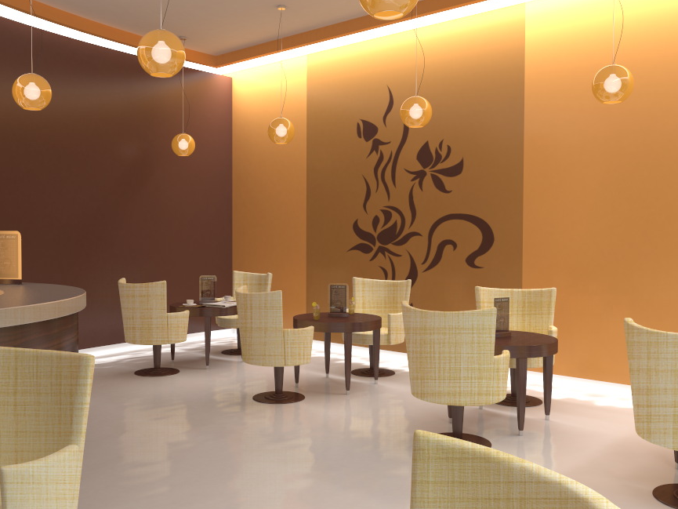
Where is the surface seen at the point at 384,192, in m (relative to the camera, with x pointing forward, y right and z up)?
(8.39, 0.55, 0.75)

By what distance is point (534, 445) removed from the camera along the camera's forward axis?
499 cm

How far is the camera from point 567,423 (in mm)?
5554

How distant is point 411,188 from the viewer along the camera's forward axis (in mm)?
8132

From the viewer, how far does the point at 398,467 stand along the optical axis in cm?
447

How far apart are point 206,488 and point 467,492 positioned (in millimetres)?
2805

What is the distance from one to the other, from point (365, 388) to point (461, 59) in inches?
146

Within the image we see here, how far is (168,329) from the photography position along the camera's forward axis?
7.18 meters

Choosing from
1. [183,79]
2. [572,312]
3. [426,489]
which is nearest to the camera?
[426,489]

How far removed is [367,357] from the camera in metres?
8.50

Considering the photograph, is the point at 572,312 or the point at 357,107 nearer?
the point at 572,312

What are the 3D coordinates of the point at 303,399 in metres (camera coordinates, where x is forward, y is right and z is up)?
(6.29, -0.32, -1.31)

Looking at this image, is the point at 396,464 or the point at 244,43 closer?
the point at 396,464

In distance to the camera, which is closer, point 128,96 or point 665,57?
point 665,57

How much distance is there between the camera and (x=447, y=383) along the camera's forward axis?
468cm

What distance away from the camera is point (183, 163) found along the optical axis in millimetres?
9547

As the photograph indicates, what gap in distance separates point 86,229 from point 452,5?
4.93 metres

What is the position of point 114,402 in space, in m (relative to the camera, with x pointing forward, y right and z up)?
(6.12, -1.99, -1.31)

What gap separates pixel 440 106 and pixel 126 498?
18.0ft

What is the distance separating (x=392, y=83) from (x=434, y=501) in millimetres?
7139

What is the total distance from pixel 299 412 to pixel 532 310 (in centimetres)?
240

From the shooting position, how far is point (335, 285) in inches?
272

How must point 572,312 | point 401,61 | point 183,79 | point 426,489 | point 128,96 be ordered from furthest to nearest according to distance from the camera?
point 183,79 → point 128,96 → point 401,61 → point 572,312 → point 426,489
